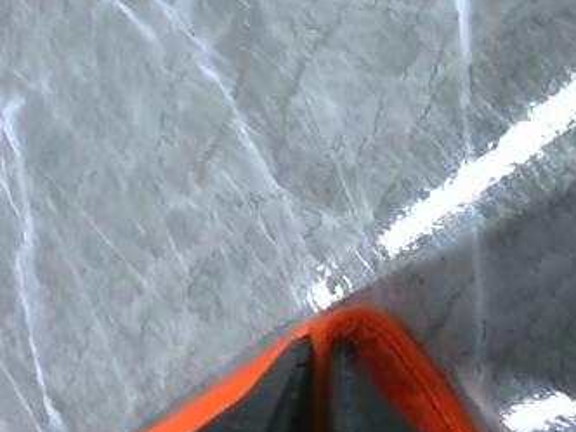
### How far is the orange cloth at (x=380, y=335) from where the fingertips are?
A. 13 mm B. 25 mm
A. 13 mm

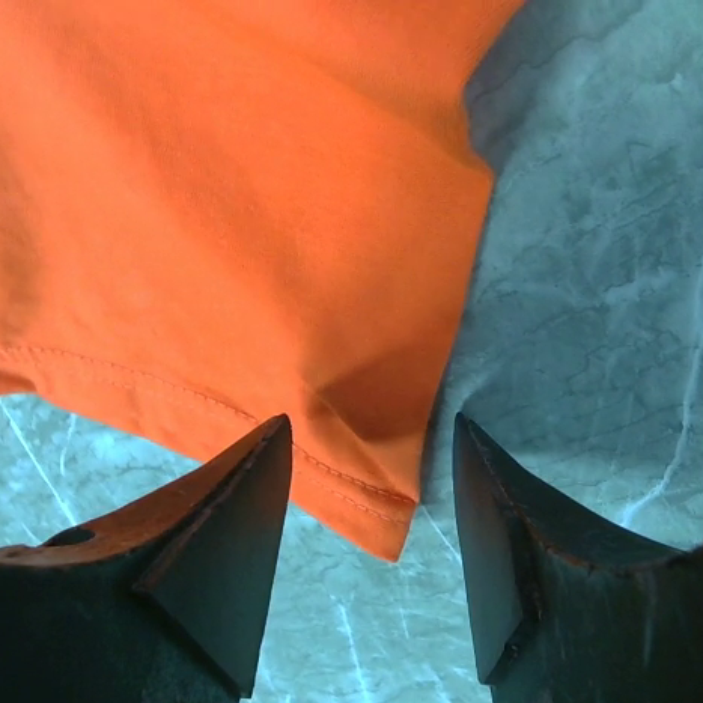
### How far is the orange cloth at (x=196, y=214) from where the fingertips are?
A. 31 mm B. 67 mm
B. 67 mm

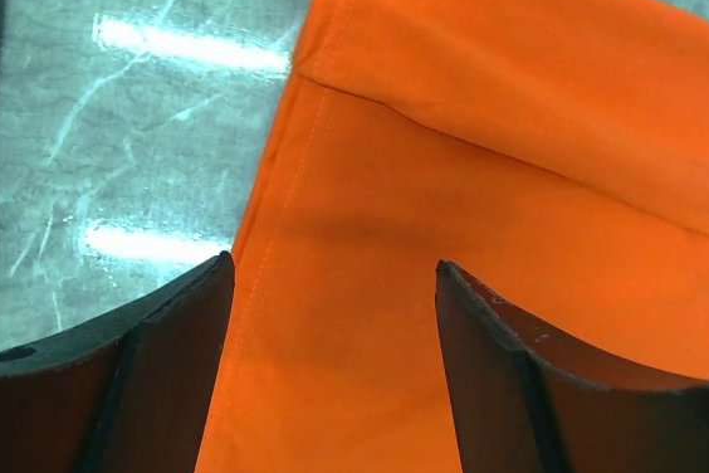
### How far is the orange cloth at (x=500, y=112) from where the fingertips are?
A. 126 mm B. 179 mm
A. 126 mm

